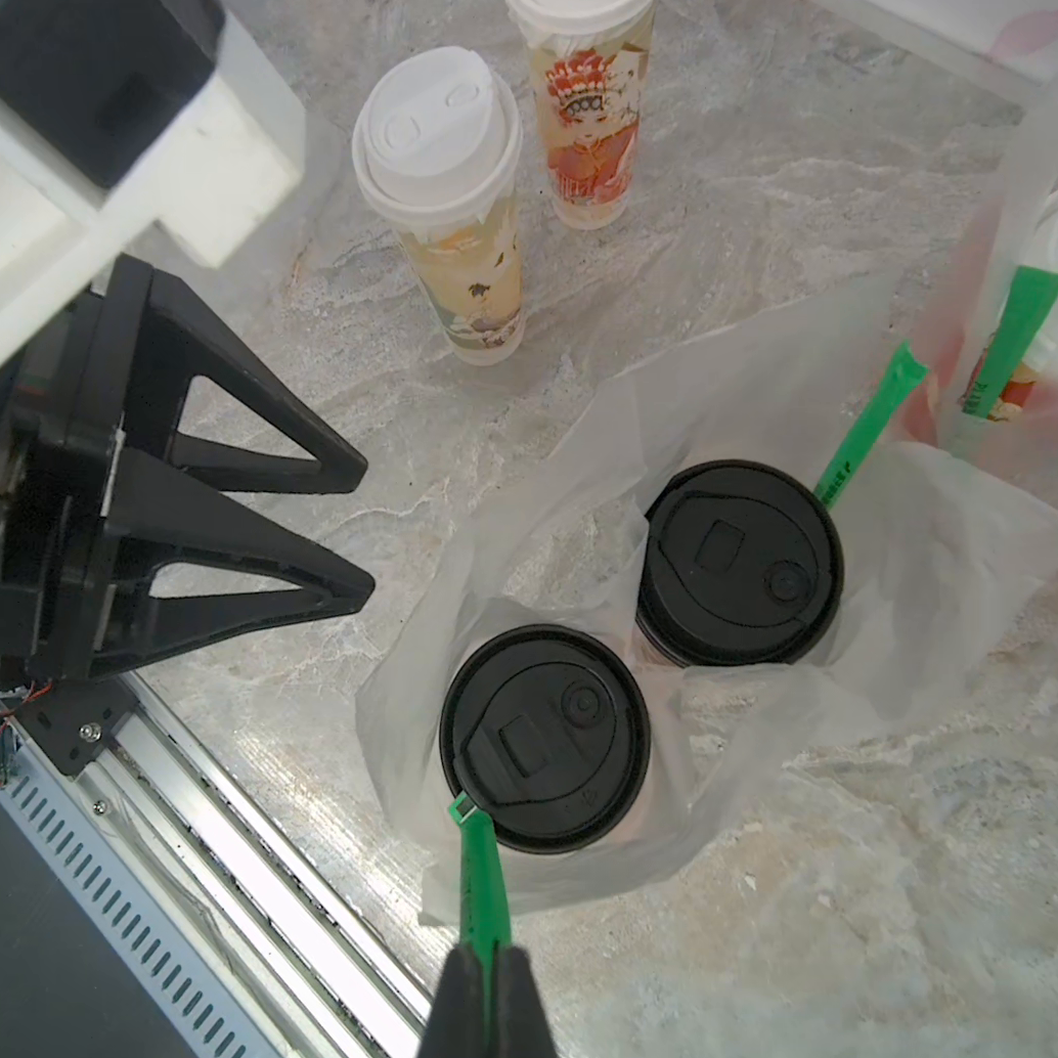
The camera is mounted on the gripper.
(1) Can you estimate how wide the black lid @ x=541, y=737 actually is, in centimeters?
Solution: It measures about 8.7 centimeters.
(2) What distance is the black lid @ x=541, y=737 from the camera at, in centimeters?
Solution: Its depth is about 28.2 centimeters.
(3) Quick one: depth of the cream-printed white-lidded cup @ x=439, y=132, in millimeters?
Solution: It's roughly 350 millimeters from the lens.
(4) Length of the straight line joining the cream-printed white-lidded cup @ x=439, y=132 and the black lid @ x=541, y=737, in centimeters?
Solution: Just about 28.6 centimeters.
